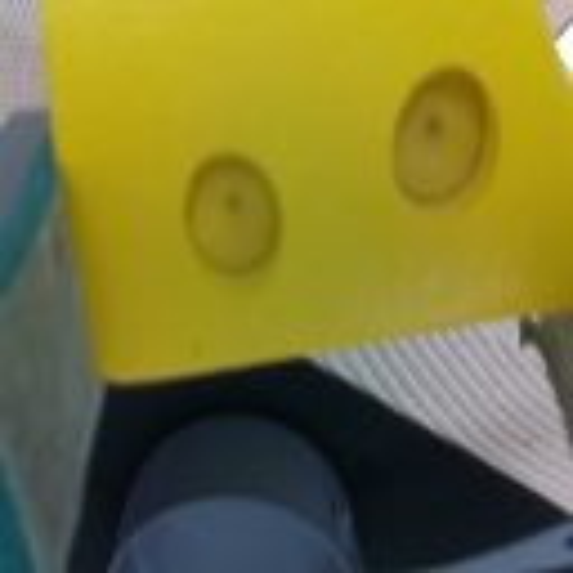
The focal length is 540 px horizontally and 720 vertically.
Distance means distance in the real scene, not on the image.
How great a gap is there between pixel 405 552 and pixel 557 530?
69mm

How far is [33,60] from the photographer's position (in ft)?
0.552

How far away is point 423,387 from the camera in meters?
0.216

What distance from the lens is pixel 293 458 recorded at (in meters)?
0.217

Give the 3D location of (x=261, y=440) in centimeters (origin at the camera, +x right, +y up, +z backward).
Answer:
(-1.0, -4.4, -21.6)

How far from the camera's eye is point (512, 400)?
223 mm

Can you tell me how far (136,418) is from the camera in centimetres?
21.9

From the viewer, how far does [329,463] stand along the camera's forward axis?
23.1 centimetres

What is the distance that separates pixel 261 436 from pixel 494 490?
0.345 ft

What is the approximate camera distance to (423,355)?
211 millimetres

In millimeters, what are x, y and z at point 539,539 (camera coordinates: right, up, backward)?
(116, -85, -252)

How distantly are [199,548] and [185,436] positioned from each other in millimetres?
49

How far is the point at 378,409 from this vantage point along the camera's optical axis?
0.221 meters

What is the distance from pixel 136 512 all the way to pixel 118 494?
0.070ft
